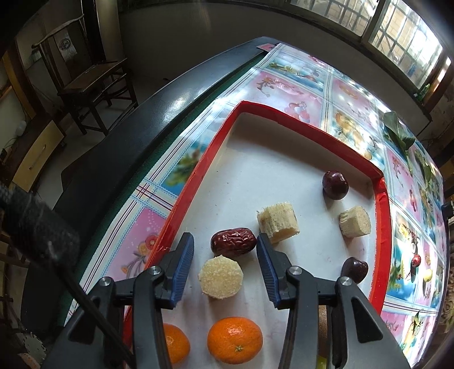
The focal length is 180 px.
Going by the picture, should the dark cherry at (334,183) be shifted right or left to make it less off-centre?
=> Left
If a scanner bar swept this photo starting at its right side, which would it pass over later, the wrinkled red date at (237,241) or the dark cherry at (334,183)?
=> The wrinkled red date
